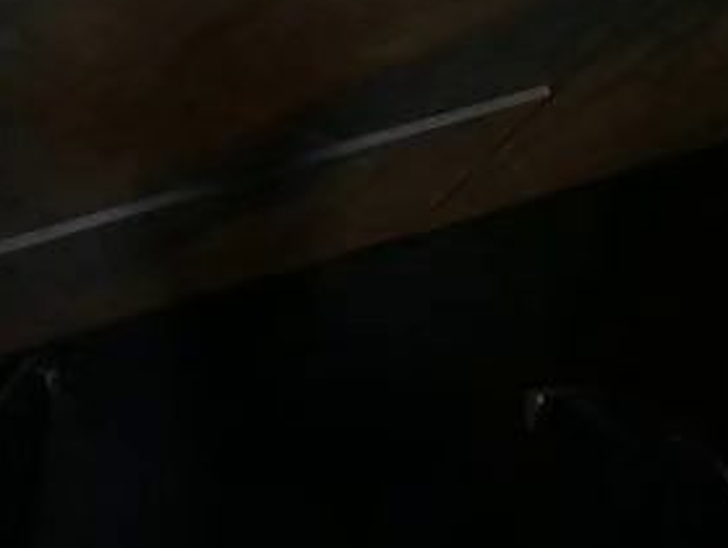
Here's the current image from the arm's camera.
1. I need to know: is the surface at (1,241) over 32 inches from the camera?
No.
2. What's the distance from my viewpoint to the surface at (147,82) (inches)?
10.4 inches or so.
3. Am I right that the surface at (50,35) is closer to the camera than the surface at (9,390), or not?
No.
